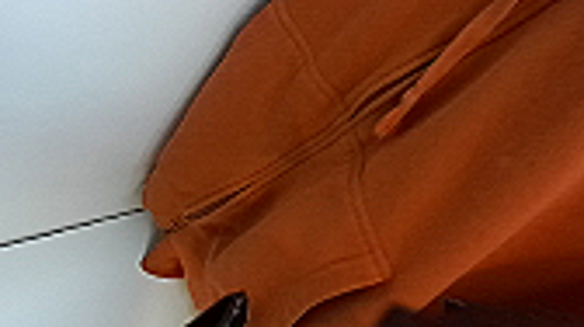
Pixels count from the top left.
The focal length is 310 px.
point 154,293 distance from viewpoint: 17 in
